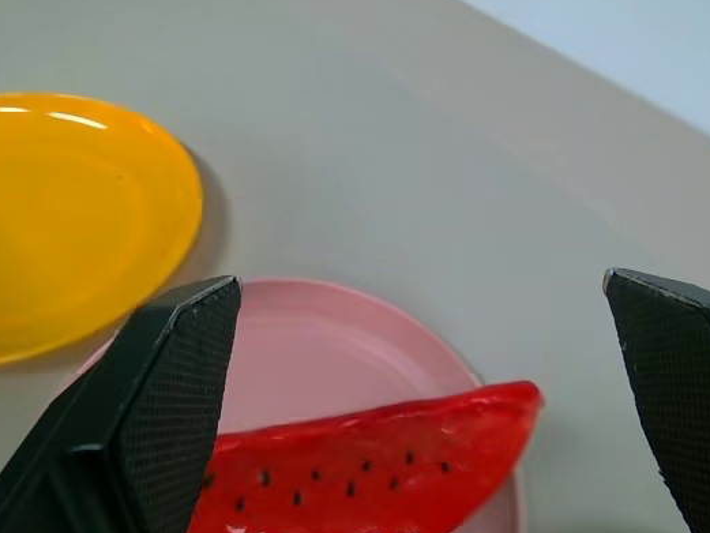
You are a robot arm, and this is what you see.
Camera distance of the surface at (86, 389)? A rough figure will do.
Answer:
0.06m.
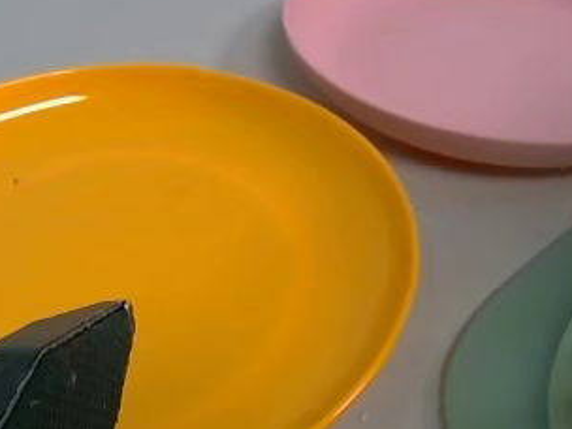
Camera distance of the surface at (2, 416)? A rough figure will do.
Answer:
0.07m.
